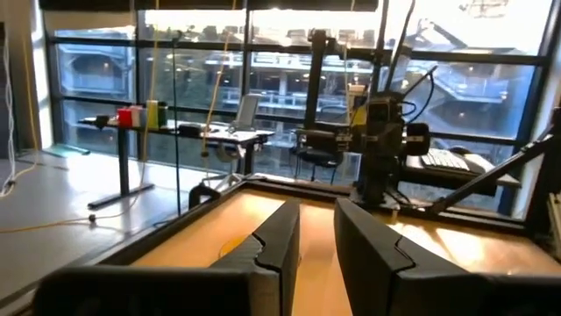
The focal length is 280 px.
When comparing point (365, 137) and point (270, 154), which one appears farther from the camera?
point (270, 154)

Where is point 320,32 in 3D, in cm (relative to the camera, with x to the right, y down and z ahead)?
(14.0, -48.3, 106.0)

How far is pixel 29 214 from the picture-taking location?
206.5 centimetres

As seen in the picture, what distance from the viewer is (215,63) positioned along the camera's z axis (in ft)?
10.86

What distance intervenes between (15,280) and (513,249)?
202.8 centimetres

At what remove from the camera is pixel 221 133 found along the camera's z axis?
2.15m

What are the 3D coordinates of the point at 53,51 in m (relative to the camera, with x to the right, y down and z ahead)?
(-2.943, -1.404, 3.603)

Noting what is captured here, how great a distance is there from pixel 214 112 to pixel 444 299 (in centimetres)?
351.6

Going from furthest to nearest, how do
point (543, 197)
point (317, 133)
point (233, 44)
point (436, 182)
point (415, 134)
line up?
point (233, 44) > point (317, 133) > point (436, 182) > point (543, 197) > point (415, 134)

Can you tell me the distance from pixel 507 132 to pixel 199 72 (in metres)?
3.37

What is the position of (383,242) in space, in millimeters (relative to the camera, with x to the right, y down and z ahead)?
(24, 20, 69)

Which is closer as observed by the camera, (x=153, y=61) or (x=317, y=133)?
(x=317, y=133)

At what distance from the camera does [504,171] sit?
66.1 cm

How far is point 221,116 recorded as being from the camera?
339.9 centimetres

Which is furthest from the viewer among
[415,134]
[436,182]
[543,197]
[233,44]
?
[233,44]

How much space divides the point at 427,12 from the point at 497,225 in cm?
290.3

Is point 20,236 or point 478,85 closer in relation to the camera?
point 20,236

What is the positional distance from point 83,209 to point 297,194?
2168 mm

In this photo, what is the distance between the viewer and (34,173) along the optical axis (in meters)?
2.94

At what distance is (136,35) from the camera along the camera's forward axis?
3.39 meters

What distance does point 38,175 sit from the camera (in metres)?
2.89

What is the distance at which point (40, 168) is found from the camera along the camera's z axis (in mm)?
3119

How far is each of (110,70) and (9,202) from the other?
1.95 meters
